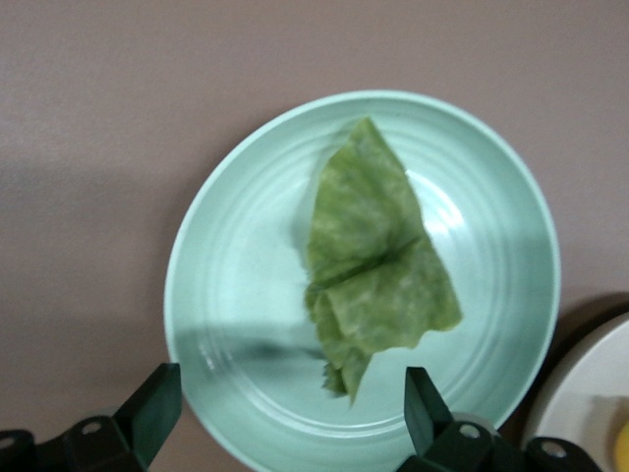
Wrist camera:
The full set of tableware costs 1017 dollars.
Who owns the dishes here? I can't tell who owns them from the photo.
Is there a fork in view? No, there is no fork in view.
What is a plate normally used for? A plate is normally used for holding and serving food.
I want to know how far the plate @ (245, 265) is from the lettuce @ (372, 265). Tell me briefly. Just about 6.3 centimetres.
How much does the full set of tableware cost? 1017 dollars
